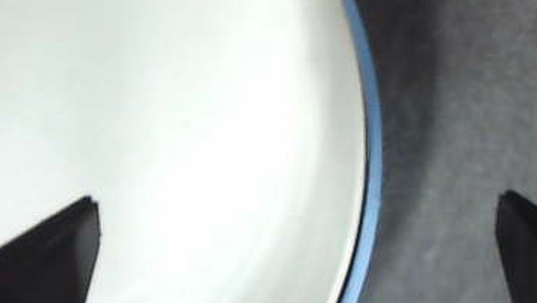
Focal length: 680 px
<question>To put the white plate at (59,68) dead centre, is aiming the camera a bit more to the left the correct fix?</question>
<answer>Yes.</answer>
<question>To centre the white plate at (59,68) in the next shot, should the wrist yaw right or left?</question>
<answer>Left.</answer>
